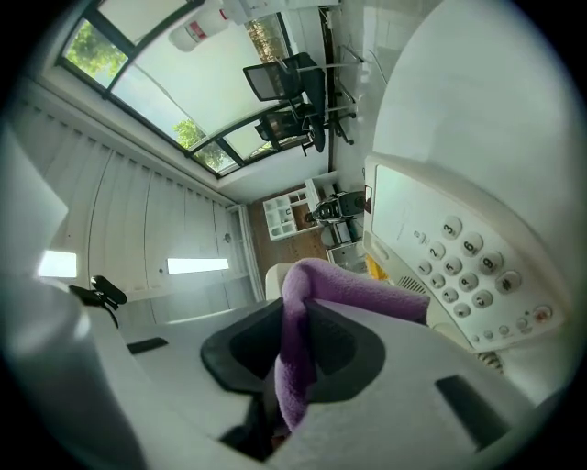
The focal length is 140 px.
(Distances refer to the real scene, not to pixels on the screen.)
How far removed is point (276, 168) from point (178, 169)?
1.886 meters

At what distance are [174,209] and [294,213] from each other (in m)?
2.562

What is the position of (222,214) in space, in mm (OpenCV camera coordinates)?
(-1851, -455, 3244)

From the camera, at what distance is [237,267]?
325.9cm

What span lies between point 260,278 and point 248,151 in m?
3.049

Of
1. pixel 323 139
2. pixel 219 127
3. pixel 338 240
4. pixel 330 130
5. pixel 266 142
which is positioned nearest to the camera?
pixel 323 139

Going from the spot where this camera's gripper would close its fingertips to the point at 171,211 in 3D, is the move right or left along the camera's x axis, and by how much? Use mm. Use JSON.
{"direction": "left", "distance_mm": 2045}

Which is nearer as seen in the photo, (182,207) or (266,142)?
(182,207)

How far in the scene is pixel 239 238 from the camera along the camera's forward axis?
3.787 m

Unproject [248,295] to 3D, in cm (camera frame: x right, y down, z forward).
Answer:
(-124.5, 164.0, 333.3)

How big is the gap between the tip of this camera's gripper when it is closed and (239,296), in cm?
349.3

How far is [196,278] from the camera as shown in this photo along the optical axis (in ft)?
6.558

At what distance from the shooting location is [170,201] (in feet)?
5.965

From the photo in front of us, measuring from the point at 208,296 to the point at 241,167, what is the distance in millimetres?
2686

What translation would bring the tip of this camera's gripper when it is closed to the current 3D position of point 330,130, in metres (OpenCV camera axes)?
(0.603, -1.790, 1.917)

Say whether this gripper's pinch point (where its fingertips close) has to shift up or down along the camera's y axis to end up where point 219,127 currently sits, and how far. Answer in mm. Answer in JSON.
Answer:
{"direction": "up", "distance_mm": 1745}

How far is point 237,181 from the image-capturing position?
2818 mm

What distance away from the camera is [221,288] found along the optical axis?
2.506 meters

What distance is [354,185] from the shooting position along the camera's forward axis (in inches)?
83.79

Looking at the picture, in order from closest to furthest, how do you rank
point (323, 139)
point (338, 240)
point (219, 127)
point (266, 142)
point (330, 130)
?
point (323, 139), point (219, 127), point (330, 130), point (266, 142), point (338, 240)

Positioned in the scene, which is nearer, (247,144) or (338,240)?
(247,144)

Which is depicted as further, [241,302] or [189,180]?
[241,302]

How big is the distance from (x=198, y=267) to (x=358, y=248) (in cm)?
285.6

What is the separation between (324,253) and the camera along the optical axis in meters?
3.281

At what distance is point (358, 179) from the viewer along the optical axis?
189.0cm

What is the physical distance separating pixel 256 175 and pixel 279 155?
0.655 m

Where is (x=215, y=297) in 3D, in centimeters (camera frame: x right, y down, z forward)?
(-152.1, 123.6, 225.6)
